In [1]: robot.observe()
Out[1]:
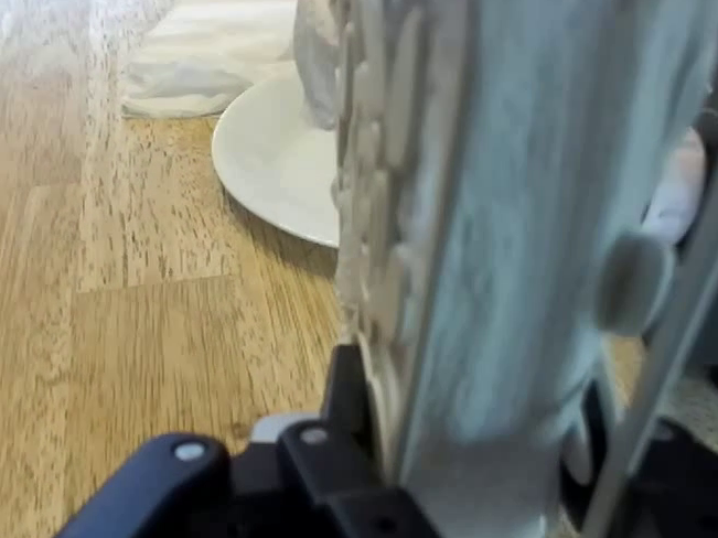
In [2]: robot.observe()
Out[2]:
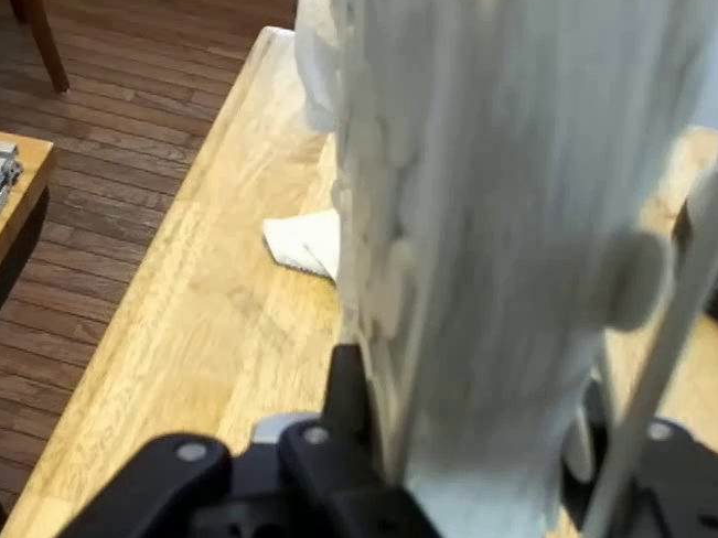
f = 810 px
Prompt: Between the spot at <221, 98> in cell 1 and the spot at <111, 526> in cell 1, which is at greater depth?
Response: spot at <221, 98> in cell 1

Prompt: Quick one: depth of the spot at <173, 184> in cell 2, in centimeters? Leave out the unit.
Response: 192.9

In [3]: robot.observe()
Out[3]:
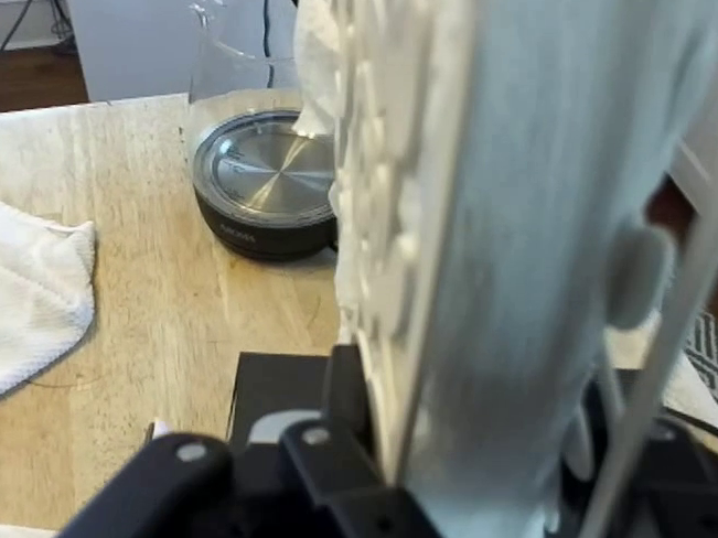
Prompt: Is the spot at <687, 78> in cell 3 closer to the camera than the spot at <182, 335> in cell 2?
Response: yes

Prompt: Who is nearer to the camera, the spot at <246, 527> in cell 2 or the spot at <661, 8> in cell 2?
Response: spot at <661, 8> in cell 2

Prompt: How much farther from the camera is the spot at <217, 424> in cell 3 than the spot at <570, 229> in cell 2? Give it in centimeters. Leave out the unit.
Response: 48.1

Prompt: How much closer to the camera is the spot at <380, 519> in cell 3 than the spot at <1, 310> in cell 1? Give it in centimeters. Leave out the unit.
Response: 21.4

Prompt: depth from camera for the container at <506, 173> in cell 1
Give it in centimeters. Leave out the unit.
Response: 9.8

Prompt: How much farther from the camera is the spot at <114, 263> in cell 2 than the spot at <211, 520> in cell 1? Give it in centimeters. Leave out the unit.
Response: 164.2

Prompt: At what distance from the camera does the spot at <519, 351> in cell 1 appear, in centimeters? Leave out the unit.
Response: 11.4

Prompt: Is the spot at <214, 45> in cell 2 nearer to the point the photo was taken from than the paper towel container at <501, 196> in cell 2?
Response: no

